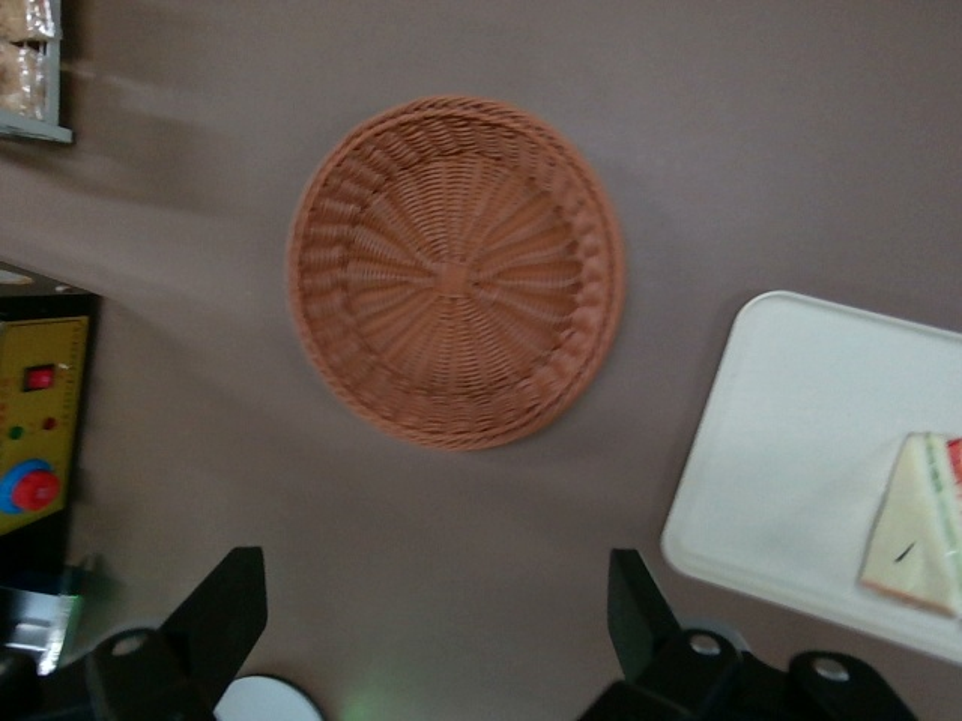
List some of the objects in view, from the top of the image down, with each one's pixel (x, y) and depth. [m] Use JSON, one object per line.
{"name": "brown wicker basket", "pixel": [456, 265], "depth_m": 0.525}
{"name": "yellow black control box", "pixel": [47, 325], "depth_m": 0.567}
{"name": "white plastic tray", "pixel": [812, 403], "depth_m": 0.491}
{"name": "wrapped sandwich", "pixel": [913, 556], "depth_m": 0.493}

